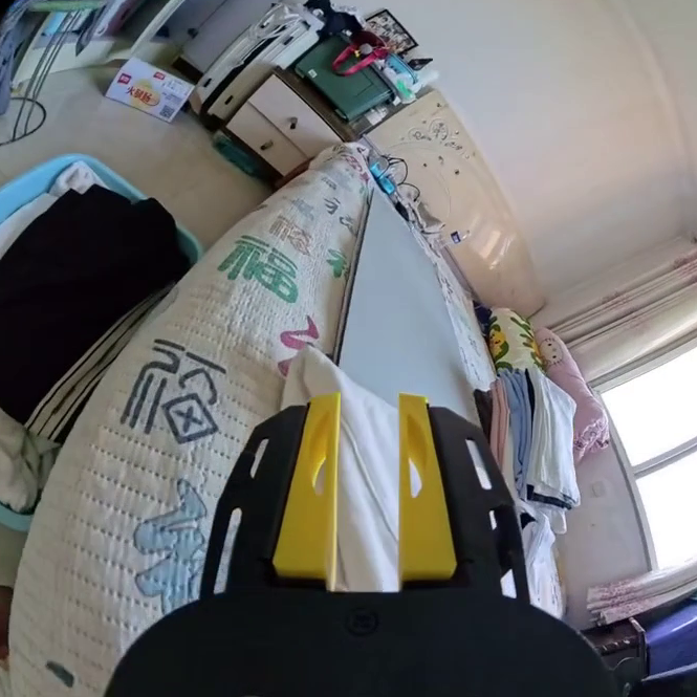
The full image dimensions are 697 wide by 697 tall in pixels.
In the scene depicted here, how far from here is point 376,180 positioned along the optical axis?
46.55 inches

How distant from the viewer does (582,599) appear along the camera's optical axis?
2.617 feet

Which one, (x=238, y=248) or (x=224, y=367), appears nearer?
(x=224, y=367)

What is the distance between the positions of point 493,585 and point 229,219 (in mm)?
1163

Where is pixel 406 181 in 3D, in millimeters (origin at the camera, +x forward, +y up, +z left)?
(1325, 831, -268)

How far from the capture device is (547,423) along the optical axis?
1.869 feet

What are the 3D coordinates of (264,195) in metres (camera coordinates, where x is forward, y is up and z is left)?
(1.254, 0.714, 0.391)

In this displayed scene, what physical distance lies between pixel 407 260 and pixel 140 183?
0.859 m

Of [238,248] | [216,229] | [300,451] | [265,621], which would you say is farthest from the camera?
[216,229]

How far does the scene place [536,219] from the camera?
171.3 cm

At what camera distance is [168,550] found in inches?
4.06

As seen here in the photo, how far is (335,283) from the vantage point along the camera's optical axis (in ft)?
1.327

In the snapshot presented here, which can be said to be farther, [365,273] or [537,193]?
[537,193]

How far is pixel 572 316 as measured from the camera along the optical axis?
179.3cm

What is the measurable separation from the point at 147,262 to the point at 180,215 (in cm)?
58.9

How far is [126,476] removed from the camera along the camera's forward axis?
115mm

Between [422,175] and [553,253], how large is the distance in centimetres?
117.8

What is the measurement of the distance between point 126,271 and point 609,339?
2.332 m

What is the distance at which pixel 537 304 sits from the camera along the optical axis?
2.149m

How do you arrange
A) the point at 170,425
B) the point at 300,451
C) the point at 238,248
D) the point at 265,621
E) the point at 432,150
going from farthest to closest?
the point at 432,150
the point at 238,248
the point at 170,425
the point at 300,451
the point at 265,621

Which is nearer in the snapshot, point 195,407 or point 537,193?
point 195,407

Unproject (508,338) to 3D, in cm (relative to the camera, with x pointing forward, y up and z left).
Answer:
(148.9, 7.8, -88.8)

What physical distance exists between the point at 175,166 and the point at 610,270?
9.409 ft
